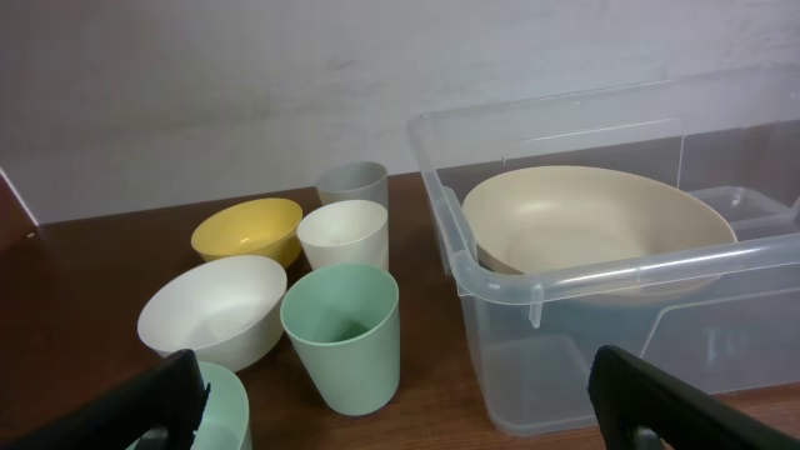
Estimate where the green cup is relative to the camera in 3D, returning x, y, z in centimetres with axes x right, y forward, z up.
(-4.5, 29.6, -6.1)
